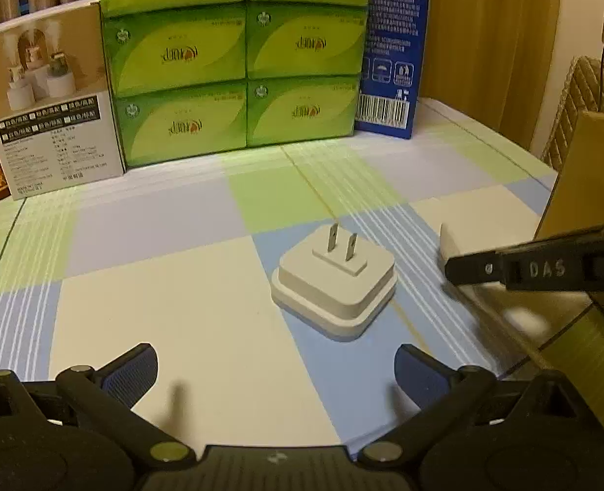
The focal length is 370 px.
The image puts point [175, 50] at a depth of 0.291 m.
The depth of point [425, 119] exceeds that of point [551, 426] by 0.462 m.
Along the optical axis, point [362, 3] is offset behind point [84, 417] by 0.258 m.
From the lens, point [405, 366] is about 0.130 m away.
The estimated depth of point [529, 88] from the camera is 0.749 m.
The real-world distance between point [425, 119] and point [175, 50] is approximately 0.381 m.
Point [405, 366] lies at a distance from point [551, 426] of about 0.075 m.
